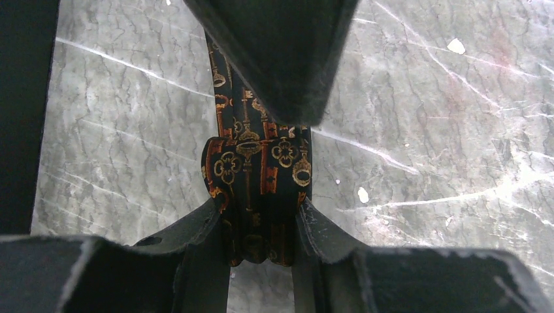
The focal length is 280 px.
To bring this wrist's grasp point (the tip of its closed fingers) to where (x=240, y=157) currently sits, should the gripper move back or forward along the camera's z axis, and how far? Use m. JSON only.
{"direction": "back", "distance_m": 0.041}

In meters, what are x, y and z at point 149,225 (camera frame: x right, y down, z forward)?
(-0.071, 0.037, 0.157)

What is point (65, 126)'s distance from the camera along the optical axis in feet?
0.558

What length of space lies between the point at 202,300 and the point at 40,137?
6.72 inches

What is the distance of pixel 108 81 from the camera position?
0.174 m

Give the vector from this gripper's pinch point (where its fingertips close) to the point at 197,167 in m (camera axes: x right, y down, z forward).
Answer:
(-0.039, -0.012, 0.012)

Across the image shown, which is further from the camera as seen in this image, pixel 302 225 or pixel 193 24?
pixel 193 24

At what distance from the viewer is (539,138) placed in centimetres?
15.5

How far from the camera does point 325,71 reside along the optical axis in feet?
0.210

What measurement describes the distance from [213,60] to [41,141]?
11.6cm

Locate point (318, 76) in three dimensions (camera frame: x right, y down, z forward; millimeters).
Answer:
(10, -19, 64)

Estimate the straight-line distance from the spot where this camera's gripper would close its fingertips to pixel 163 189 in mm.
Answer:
59

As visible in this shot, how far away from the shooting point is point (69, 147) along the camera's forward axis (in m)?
0.167

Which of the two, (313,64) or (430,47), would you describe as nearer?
(313,64)

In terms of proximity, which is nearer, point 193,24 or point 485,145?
point 485,145

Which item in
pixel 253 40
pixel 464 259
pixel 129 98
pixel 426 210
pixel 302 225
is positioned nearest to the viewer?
pixel 464 259

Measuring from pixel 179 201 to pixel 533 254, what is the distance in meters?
0.189

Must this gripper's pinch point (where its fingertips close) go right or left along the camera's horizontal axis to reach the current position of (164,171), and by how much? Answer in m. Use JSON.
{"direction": "left", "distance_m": 0.058}

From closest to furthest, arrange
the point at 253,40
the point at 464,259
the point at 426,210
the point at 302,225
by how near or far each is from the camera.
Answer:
the point at 464,259 → the point at 253,40 → the point at 302,225 → the point at 426,210

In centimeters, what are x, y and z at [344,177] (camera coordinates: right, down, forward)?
(3.8, 1.0, 15.6)

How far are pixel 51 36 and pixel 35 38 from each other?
1.4cm

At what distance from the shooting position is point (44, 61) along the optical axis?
17.4 centimetres

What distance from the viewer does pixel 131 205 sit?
0.159 meters

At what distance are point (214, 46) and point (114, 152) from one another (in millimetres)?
86

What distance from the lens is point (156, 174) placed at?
0.162 metres

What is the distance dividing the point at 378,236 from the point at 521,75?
0.414 ft

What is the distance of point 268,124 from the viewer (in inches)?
6.03
